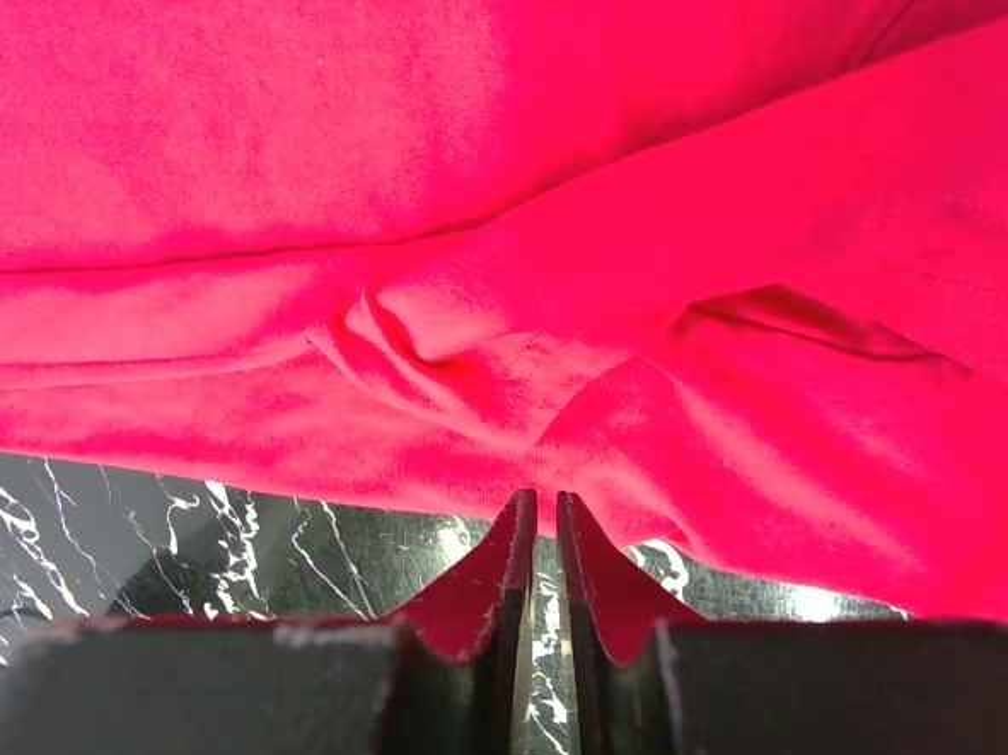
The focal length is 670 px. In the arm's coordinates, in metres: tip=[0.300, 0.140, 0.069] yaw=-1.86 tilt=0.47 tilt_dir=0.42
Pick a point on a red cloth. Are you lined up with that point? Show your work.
Red cloth: at (729, 271)
Spot straight below the gripper: (602, 400)
Gap right in the image ≈ 0.031 m
Gap up in the image ≈ 0.044 m
Image right, in the arm's axes = (cos(yaw), sin(yaw)) = (cos(-1.86), sin(-1.86)) = (-0.285, -0.958)
Image up, in the arm's axes = (-sin(yaw), cos(yaw)) = (0.958, -0.285)
Move = gap right × image right + gap up × image up = 0.031 × (-0.285, -0.958) + 0.044 × (0.958, -0.285) = (0.033, -0.042) m
Goal = tip + move = (0.300, 0.140) + (0.033, -0.042) = (0.333, 0.098) m
Distance to move = √(0.033² + (-0.042)²) = 0.053 m
Lined up (within 0.02 m)? 0.053 ≥ 0.02, so no
